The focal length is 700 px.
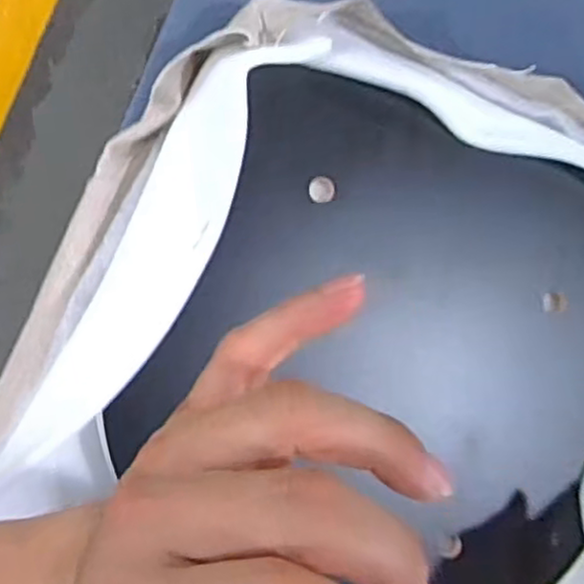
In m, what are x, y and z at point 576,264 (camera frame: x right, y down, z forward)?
(0.232, -0.024, 0.656)

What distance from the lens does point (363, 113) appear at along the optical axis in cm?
58.7

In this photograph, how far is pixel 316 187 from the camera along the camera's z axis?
0.588 meters

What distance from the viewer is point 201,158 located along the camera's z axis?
0.562 m

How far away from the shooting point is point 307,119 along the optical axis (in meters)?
0.567

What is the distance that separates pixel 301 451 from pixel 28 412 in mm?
394

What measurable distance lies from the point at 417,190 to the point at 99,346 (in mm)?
297

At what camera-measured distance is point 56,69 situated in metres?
1.314

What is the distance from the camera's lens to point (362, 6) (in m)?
0.579

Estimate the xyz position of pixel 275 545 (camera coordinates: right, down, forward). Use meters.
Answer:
(-0.005, 0.062, 0.173)

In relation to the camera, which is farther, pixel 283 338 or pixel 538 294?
pixel 538 294

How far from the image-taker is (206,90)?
1.808 ft

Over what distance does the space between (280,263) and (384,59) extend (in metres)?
0.186

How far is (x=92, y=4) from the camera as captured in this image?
1332 millimetres

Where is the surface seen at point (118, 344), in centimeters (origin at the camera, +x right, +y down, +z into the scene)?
(-14.2, 4.2, 54.8)

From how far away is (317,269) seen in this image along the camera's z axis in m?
0.602

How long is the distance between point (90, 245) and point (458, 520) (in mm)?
386

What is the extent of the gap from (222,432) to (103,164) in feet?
1.423

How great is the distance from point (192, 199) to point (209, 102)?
0.254 feet

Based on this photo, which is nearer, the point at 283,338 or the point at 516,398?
the point at 283,338
